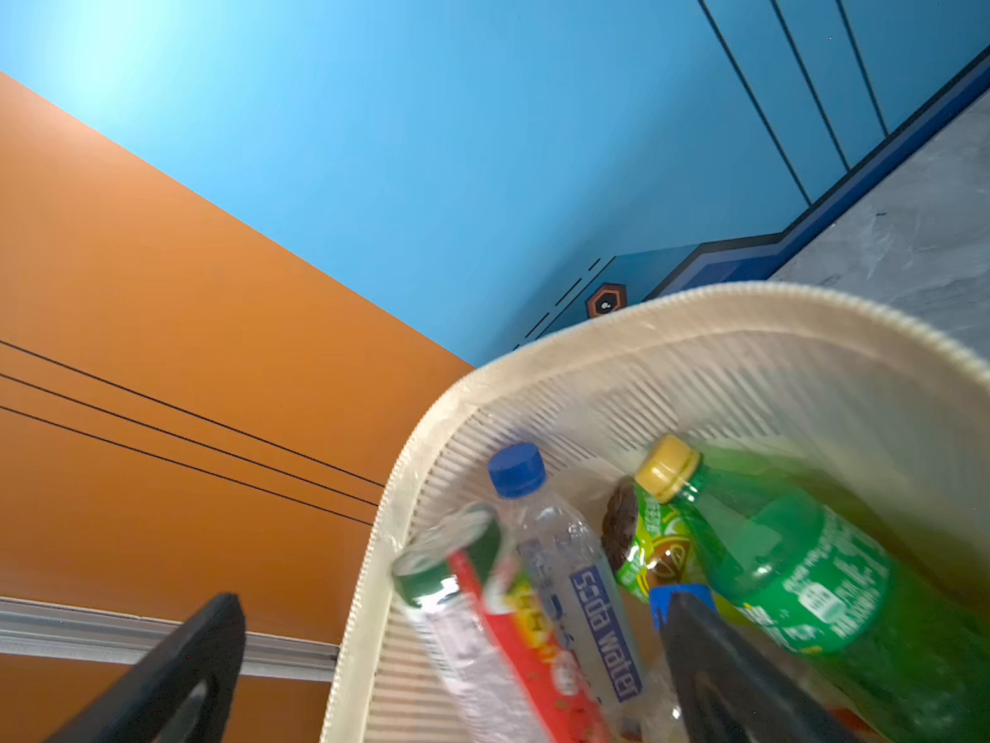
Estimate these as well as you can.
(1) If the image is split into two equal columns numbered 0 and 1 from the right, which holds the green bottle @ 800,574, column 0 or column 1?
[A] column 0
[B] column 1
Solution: [A] column 0
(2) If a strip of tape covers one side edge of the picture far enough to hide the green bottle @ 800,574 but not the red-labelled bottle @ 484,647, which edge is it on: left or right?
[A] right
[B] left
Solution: [A] right
